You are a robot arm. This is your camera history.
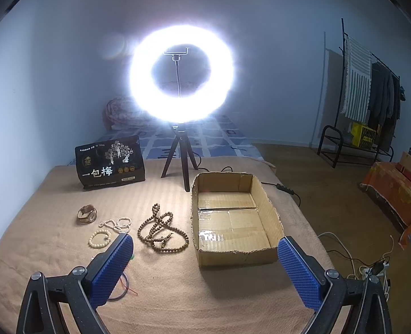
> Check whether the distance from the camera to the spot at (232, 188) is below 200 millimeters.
no
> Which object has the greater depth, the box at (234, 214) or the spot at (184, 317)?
the box at (234, 214)
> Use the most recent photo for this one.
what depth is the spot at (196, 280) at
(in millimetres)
267 millimeters
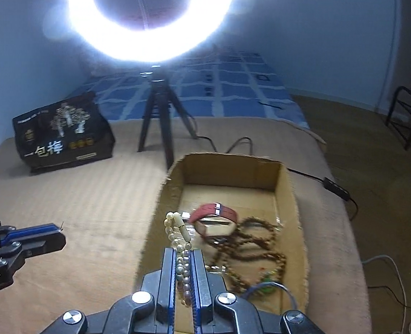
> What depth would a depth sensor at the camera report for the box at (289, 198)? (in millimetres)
292 millimeters
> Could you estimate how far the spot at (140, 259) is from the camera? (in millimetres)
213 millimeters
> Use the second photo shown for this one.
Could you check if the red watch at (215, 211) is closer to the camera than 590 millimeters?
yes
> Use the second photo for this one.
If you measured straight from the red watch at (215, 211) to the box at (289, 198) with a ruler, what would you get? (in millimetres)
109 millimeters
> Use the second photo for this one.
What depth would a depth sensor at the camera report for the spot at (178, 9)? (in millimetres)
259 millimeters
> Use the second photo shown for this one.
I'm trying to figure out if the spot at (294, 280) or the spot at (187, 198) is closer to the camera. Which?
the spot at (294, 280)
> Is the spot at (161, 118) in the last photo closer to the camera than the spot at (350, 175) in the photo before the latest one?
yes
